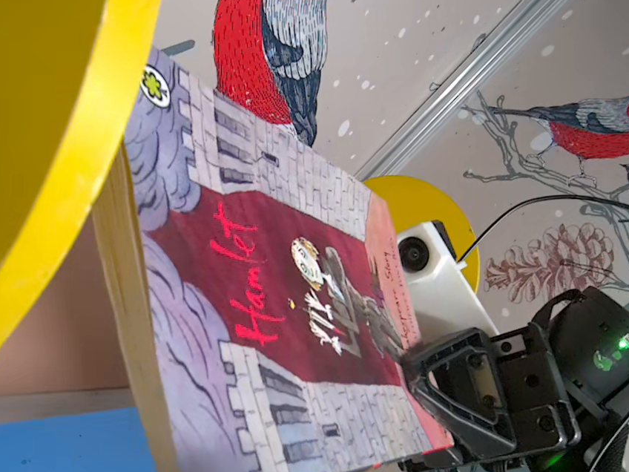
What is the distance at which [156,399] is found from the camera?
109 mm

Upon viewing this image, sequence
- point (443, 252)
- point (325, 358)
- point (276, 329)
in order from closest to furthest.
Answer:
point (276, 329), point (325, 358), point (443, 252)

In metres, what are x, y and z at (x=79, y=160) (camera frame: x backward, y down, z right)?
(-0.091, -0.013, -0.044)

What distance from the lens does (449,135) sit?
0.93 metres

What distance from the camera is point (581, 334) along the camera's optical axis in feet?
1.13

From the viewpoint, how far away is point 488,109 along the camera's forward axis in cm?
90.7

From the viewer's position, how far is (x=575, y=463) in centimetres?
34.3

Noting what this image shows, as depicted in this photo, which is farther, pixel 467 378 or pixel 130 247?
pixel 467 378

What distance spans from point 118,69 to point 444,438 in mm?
224

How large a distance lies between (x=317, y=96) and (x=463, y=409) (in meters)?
0.58

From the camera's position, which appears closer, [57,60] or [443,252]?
[57,60]

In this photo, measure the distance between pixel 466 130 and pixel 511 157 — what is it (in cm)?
8.9

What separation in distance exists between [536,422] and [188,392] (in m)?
0.22

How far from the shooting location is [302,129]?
79.1 cm

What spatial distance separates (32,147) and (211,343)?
0.208ft

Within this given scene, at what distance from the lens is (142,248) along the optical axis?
121 millimetres

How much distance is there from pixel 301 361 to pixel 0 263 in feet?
0.34

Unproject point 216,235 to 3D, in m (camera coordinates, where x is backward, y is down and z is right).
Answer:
(-0.154, 0.000, -0.031)

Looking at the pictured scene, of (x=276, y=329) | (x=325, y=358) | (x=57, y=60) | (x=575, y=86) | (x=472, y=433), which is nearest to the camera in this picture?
(x=57, y=60)

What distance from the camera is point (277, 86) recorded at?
27.67 inches

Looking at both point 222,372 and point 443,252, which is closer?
point 222,372

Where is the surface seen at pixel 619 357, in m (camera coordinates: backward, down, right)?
(-0.335, 0.073, 0.185)

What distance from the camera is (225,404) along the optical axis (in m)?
0.12
